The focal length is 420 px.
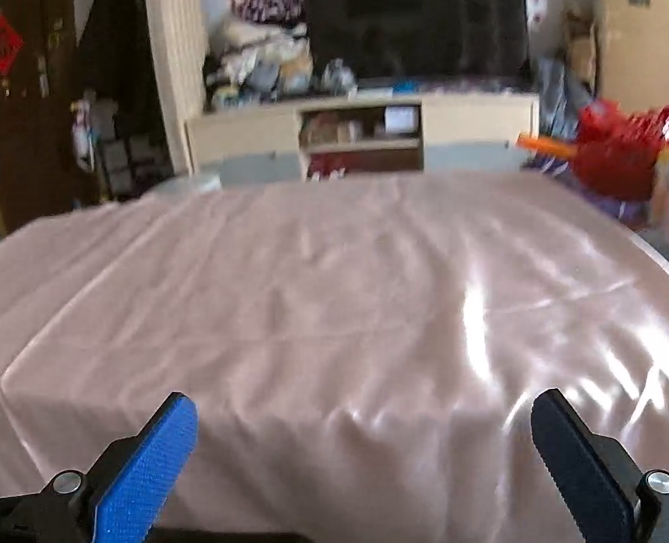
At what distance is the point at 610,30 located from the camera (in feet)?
4.46

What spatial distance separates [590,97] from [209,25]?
1.93 m

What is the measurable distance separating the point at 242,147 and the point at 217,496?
1.59m

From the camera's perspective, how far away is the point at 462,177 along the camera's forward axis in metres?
0.62

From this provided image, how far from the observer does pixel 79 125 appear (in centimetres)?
195.4

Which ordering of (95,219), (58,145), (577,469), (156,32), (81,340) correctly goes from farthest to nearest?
(58,145)
(156,32)
(95,219)
(81,340)
(577,469)

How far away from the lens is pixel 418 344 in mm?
271

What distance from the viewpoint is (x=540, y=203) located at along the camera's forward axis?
486mm

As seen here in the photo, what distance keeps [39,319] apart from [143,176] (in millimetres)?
2037

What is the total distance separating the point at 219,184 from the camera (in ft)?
5.18

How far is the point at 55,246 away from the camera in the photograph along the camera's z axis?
0.57 meters

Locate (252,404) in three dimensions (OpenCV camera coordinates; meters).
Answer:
(-0.050, 0.079, 0.238)

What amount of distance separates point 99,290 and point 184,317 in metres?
0.14

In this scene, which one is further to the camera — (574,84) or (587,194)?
(574,84)

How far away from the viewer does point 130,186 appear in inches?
85.97

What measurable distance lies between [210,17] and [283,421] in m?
2.28

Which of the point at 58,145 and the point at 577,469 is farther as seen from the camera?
the point at 58,145

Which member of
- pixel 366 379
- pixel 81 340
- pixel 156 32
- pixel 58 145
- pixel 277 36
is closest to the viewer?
pixel 366 379

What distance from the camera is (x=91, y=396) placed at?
0.25 meters

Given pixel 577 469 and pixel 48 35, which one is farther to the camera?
pixel 48 35

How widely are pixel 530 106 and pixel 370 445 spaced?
162.2cm

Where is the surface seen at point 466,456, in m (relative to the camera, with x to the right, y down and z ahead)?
(0.078, 0.111, 0.221)

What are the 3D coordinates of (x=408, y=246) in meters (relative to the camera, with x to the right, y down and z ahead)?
(0.075, -0.025, 0.416)
